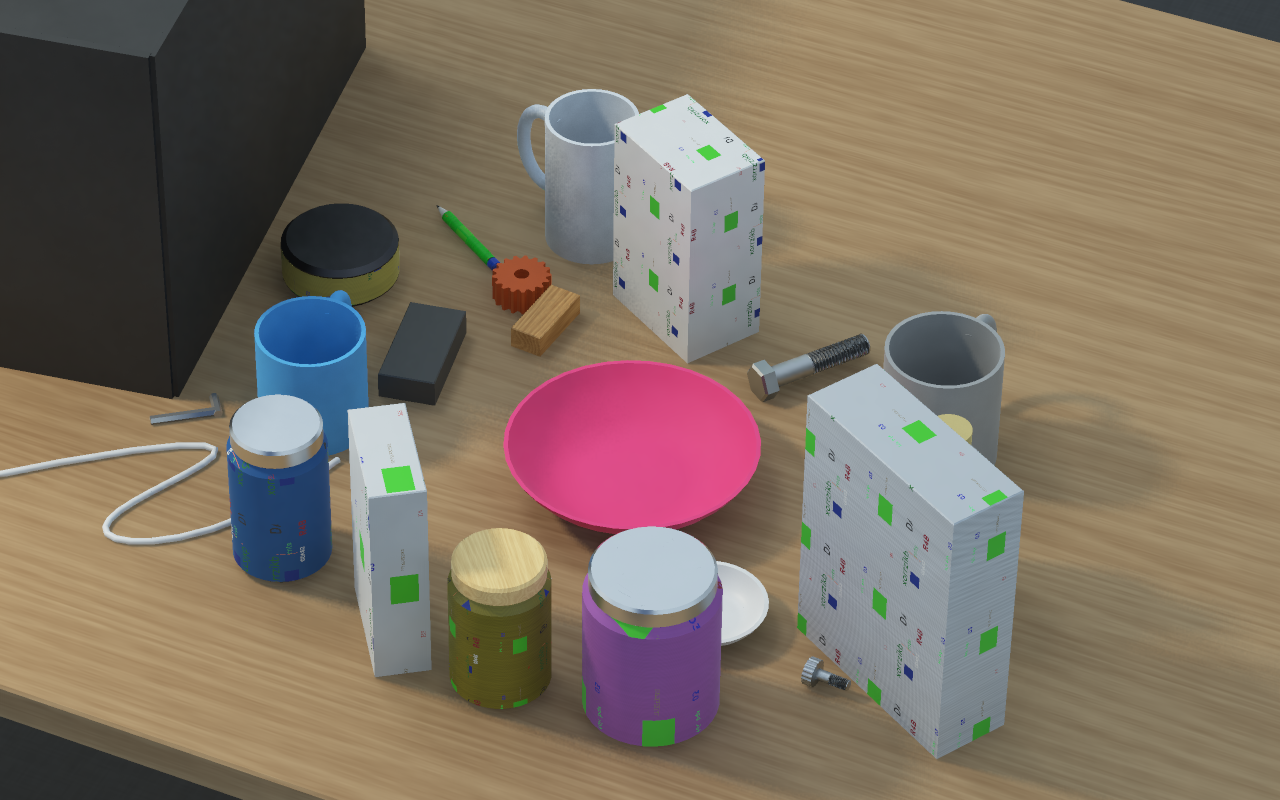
Camera distance of the pen at (468, 238)? Round it.
=> About 3.4 m from the camera.
Report the depth value at the box at (687, 227). Round it.
=> Looks like 3.2 m.
Need depth of the gear at (519, 283) from the camera. Round it.
=> The depth is 3.3 m.
How far away does pixel (846, 345) sit from the point where this was shot? Round it.
=> Roughly 3.3 m from the viewpoint.
How far are the box at (687, 227) and the pen at (468, 238) from each other? Round it.
=> It comes to 0.2 m.
camera to pixel (597, 710) distance pls
Round it.
=> Its depth is about 3.0 m.
